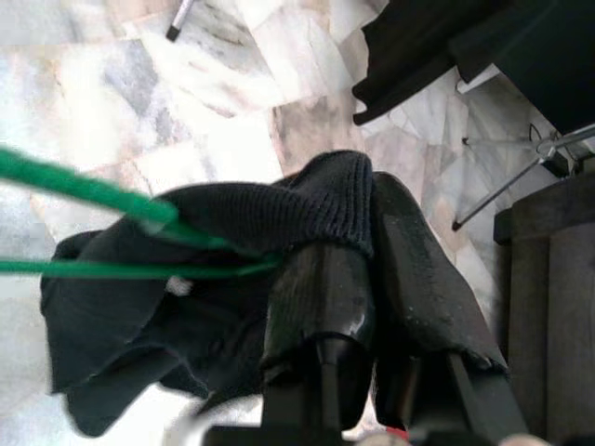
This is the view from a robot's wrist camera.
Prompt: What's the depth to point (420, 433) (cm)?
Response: 7.9 centimeters

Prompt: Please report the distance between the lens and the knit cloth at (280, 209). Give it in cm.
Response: 6.9 centimeters

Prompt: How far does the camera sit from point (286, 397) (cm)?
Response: 7.1 centimeters

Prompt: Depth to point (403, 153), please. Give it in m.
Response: 1.301 meters

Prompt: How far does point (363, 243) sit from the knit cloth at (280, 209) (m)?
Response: 0.016 meters

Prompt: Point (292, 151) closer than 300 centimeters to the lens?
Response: yes

